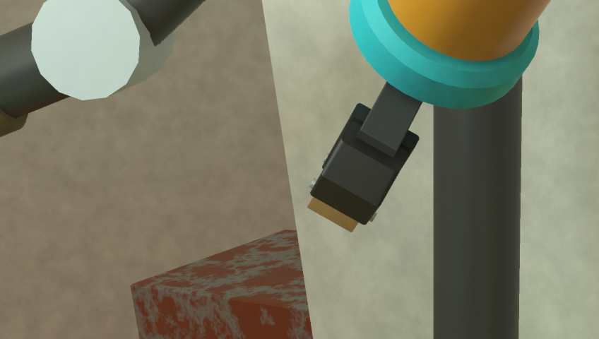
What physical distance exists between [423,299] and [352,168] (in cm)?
56.5

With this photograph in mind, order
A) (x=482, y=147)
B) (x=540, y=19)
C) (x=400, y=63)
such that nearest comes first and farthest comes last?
(x=400, y=63)
(x=482, y=147)
(x=540, y=19)

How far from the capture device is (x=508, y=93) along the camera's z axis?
2.387ft

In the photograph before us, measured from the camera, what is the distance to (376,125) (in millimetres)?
536

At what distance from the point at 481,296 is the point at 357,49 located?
37.5 centimetres

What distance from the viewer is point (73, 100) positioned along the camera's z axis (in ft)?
12.857

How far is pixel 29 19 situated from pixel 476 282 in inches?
130.14

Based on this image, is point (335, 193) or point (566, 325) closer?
point (335, 193)

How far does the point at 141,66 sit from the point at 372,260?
0.416 metres

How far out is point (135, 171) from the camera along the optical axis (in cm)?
393.7

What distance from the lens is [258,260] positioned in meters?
2.772

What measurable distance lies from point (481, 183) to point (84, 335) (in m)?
3.440

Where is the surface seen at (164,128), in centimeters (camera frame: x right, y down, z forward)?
(-39.6, -11.9, 390.2)

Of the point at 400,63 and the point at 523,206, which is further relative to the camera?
the point at 523,206

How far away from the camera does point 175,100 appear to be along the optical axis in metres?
3.883

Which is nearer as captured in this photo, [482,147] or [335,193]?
[335,193]

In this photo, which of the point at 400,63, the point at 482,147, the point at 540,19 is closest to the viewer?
the point at 400,63

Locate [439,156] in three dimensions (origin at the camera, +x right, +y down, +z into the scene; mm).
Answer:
(78, -7, 745)

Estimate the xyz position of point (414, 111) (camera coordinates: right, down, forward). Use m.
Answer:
(0.047, -0.024, 0.546)

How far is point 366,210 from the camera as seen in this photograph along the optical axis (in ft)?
1.787

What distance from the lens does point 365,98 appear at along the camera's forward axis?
108.1 cm

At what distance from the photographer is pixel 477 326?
2.455ft

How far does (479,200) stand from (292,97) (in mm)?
428
